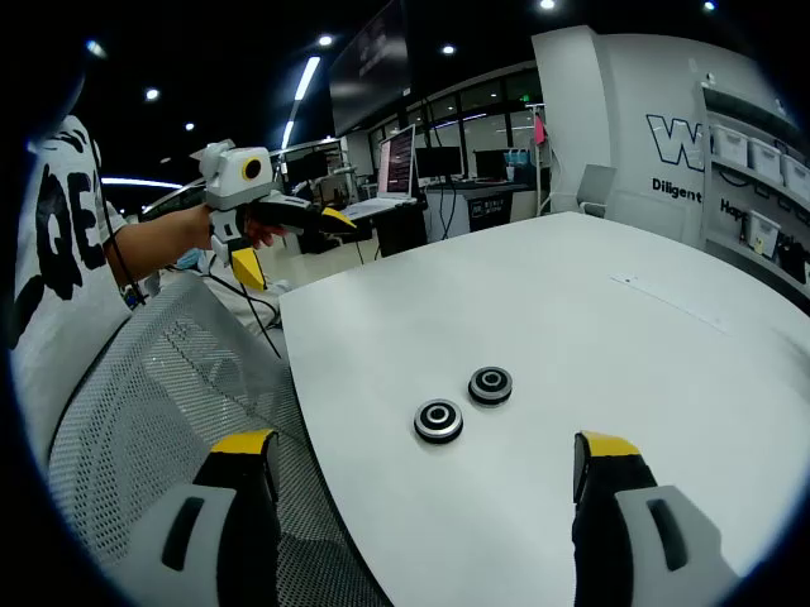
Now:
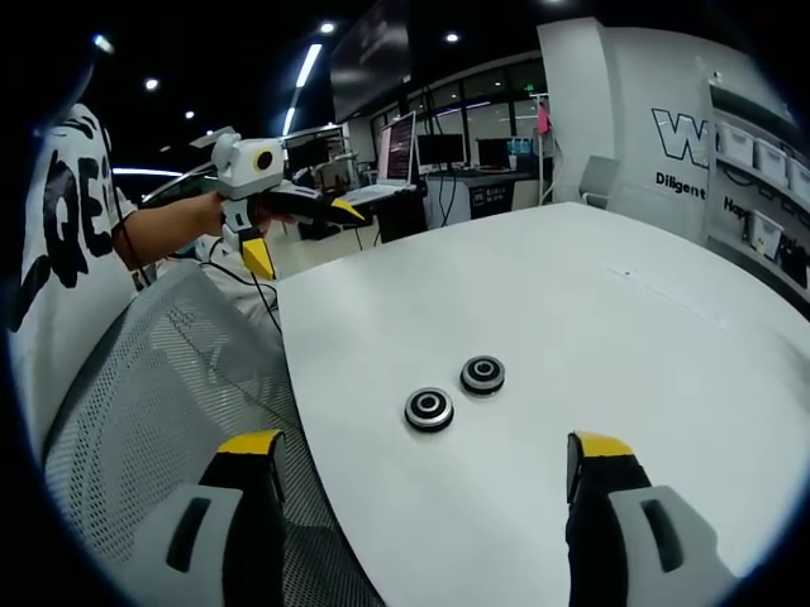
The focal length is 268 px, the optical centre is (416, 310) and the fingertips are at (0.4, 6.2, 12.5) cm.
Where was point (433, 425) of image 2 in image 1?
[443, 436]
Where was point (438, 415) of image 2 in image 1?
[448, 426]
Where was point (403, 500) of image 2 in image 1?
[412, 510]
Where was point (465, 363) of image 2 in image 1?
[472, 374]
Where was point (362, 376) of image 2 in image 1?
[369, 389]
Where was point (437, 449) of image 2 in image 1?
[446, 460]
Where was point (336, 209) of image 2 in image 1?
[326, 217]
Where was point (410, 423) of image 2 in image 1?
[420, 434]
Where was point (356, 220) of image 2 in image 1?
[348, 229]
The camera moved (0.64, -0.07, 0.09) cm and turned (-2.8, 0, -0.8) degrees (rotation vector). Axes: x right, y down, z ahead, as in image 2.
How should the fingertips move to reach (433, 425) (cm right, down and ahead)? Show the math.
Match in image 1: (443, 436)
Lens distortion: small
Corrected for the turn = (443, 436) rotated by (2.8, 0, 0.8) degrees = (441, 421)
Disparity in x = 441 - 433 = 8 px, too small to triangulate
Depth ≈ 21.2 cm
Right of the camera ≈ 1.4 cm
Down from the camera ≈ 9.8 cm
From the fingertips = (right, down, depth) - fingertips = (1.4, 9.8, 21.2) - (0.4, 6.2, 12.5) = (1.0, 3.6, 8.7) cm
Would the fingertips close on that exact spot? no
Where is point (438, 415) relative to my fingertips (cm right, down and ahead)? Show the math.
Match in image 1: (448, 426)
Lens distortion: small
Corrected for the turn = (448, 426) rotated by (2.8, 0, 0.8) degrees = (446, 411)
Disparity in x = 446 - 438 = 8 px, too small to triangulate
Depth ≈ 21.7 cm
Right of the camera ≈ 1.9 cm
Down from the camera ≈ 9.0 cm
From the fingertips = (right, down, depth) - fingertips = (1.9, 9.0, 21.7) - (0.4, 6.2, 12.5) = (1.5, 2.8, 9.2) cm
Would the fingertips close on that exact spot? no
